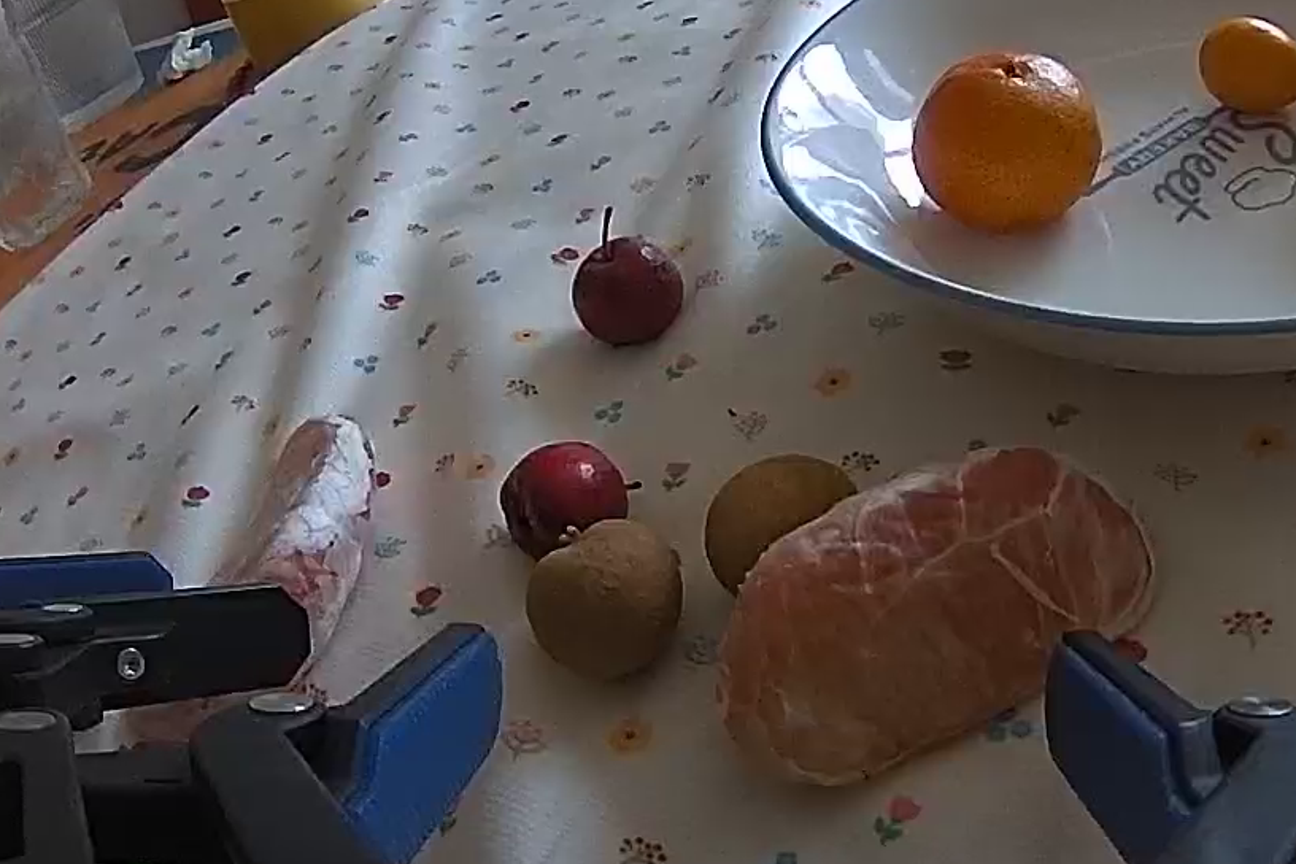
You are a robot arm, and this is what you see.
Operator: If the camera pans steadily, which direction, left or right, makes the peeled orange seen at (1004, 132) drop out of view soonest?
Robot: left
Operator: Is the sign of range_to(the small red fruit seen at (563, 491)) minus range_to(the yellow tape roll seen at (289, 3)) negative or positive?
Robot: negative
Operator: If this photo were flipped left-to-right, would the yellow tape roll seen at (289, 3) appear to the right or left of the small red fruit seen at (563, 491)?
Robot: right
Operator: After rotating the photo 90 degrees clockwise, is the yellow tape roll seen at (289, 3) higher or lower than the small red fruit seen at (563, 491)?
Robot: higher
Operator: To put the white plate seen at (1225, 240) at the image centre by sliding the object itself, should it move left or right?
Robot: left
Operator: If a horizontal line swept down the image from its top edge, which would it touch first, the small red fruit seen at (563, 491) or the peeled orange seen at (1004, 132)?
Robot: the peeled orange
